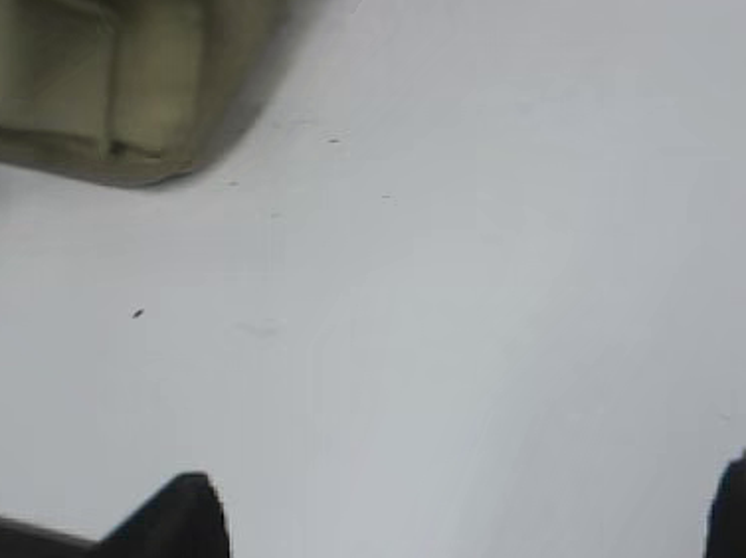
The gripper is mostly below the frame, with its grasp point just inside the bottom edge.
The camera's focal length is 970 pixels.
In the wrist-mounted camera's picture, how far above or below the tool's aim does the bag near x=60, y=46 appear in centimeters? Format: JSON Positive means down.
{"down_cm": -2.4}

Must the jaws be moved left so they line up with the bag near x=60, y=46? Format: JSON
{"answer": true}

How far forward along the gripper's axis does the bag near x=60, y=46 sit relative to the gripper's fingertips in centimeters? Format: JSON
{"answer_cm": 28.3}

